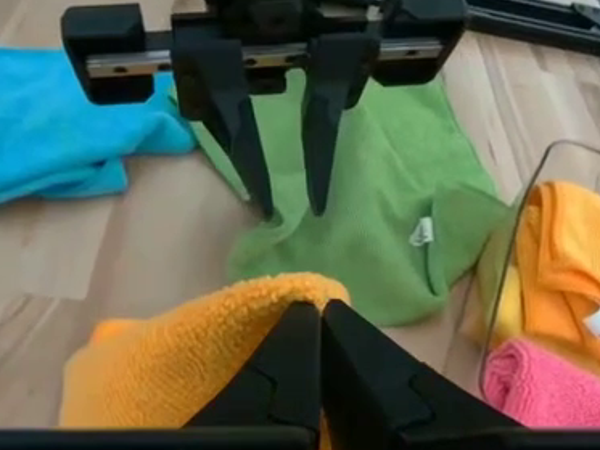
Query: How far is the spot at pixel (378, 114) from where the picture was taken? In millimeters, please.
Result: Estimated at 483 millimeters.
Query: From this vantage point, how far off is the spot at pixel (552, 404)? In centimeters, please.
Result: That's 27 centimeters.
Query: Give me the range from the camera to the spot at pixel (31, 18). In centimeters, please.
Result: About 47 centimeters.
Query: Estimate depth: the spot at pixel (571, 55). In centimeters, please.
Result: Its depth is about 65 centimeters.
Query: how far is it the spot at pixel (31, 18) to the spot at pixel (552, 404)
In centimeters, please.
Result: Looks like 51 centimeters.
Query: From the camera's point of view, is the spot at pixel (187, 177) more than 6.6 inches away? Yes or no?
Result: Yes
